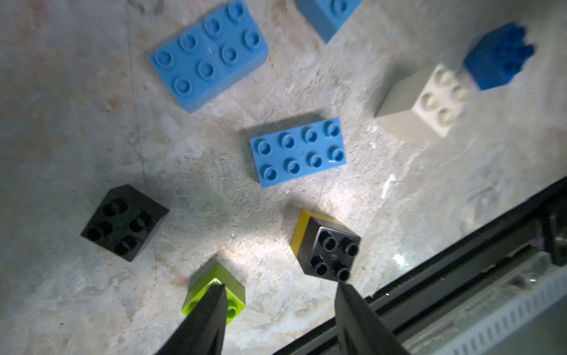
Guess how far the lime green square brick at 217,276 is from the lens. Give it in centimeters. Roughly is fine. 14 cm
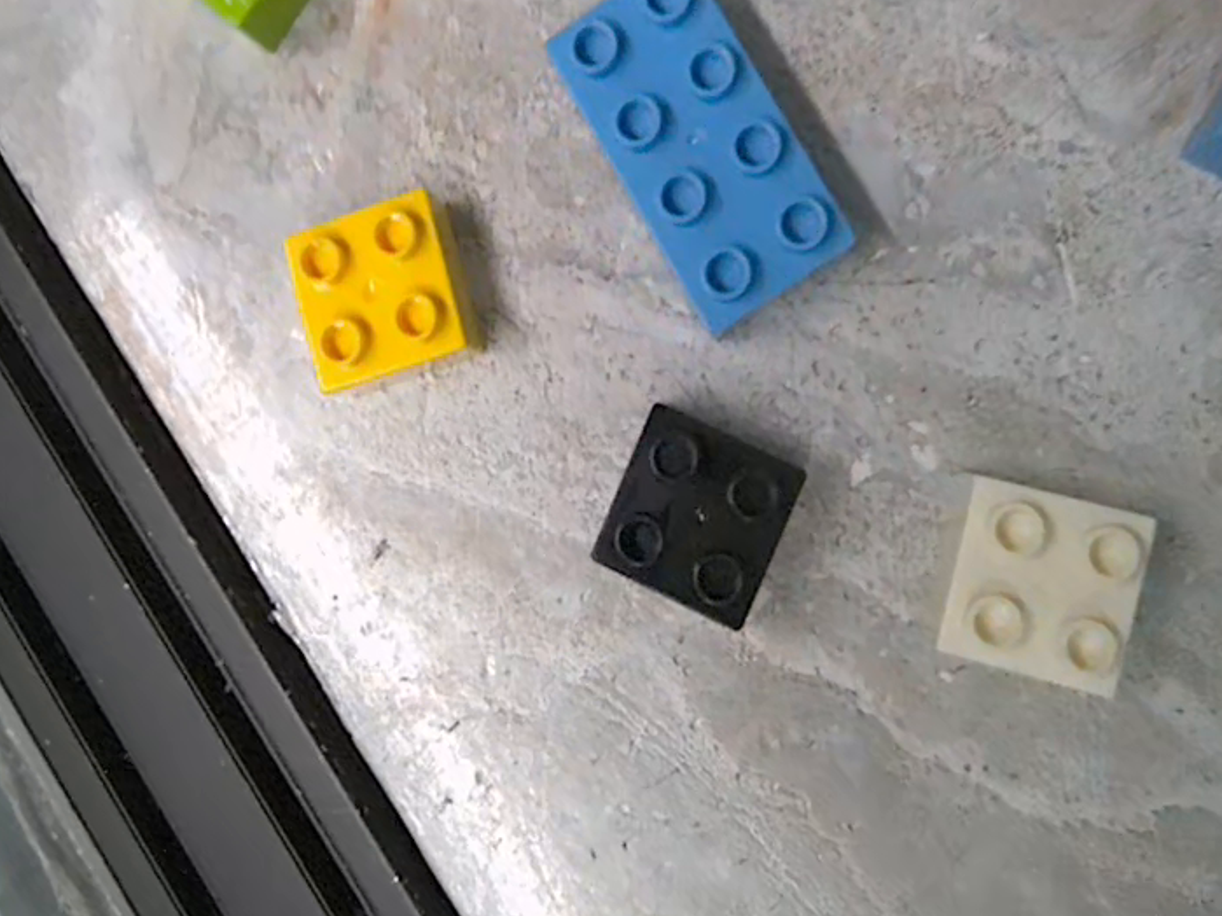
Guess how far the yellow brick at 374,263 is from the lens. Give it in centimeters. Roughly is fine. 24 cm
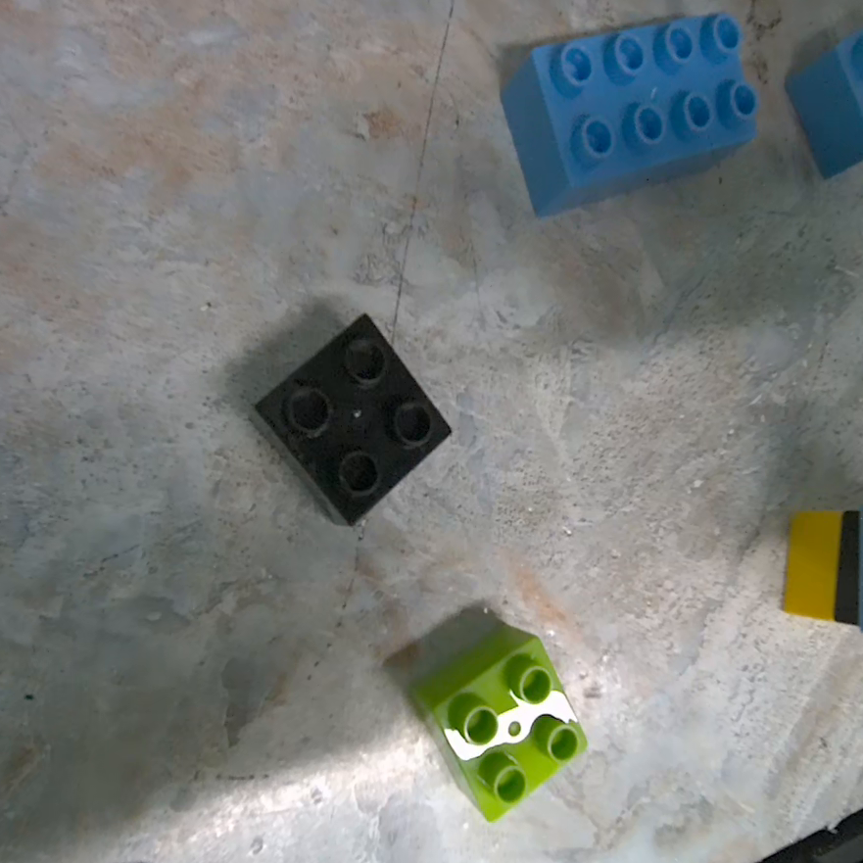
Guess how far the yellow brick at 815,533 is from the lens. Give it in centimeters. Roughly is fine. 20 cm
